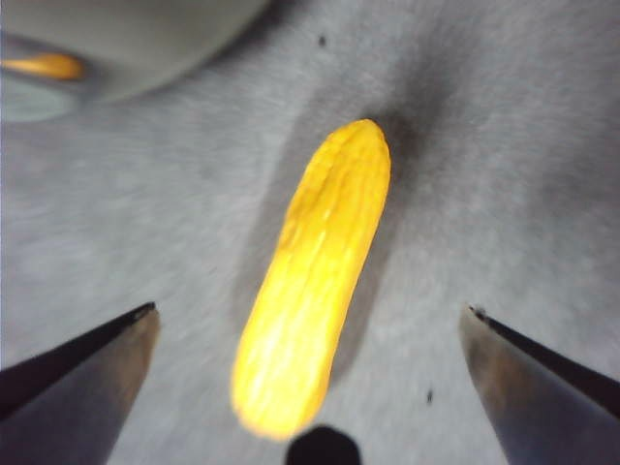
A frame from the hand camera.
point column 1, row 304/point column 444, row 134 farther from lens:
Point column 1, row 304.
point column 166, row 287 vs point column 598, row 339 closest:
Point column 598, row 339.
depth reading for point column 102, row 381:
98 millimetres.
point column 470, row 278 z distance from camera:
191 millimetres.
